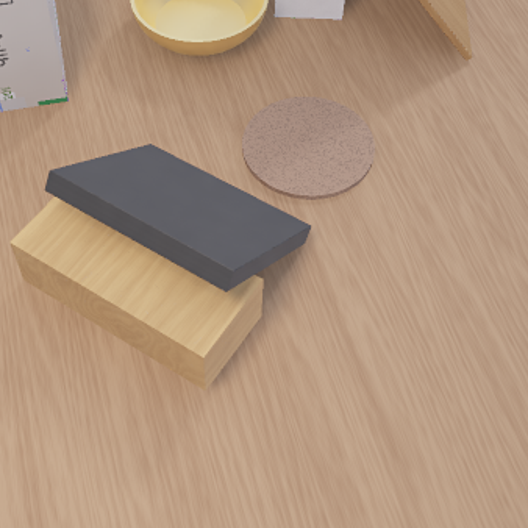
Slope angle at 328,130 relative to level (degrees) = 0
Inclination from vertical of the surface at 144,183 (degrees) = 56
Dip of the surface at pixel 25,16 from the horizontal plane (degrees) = 90
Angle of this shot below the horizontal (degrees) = 56
